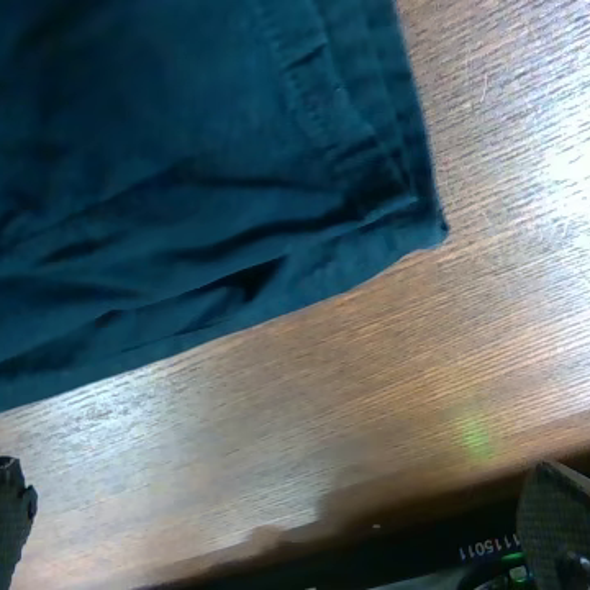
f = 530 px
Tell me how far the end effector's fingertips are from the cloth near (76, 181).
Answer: Approx. 0.120 metres
